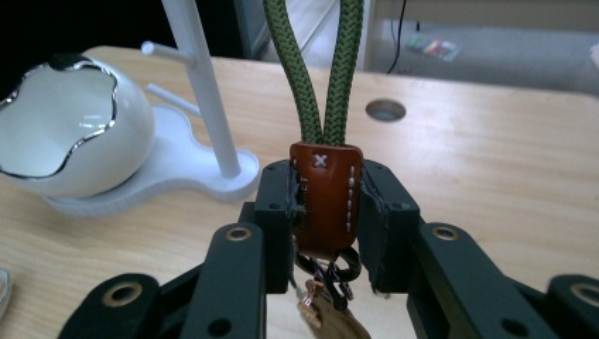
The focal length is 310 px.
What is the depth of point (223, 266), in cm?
6.0
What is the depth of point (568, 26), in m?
1.234
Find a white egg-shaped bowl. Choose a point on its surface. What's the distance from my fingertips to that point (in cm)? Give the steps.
Where the fingertips would meet: pixel (323, 187), depth ≈ 11.2 cm
White egg-shaped bowl: pixel (78, 116), depth ≈ 31.5 cm
Ahead = object depth − fingertip depth = 31.5 − 11.2 = 20.3 cm
Right of the fingertips ≈ -23.7 cm
Down from the fingertips ≈ -6.1 cm
Straight-line distance = √(ahead² + right² + down²) = √(20.3² + (-23.7)² + (-6.1)²) = 31.8 cm
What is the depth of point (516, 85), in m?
1.549
